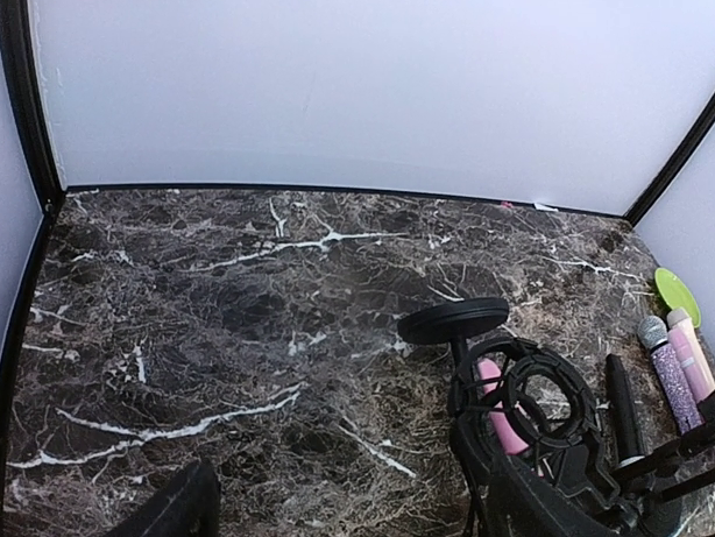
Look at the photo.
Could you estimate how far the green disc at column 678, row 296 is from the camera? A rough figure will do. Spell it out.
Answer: Sixty-five centimetres.
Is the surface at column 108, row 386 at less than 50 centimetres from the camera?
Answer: Yes.
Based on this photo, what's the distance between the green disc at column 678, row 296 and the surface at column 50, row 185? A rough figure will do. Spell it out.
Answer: One hundred twelve centimetres.
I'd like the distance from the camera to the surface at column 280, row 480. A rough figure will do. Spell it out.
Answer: Thirty centimetres.
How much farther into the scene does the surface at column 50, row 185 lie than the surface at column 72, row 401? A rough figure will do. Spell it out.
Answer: Fourteen centimetres.
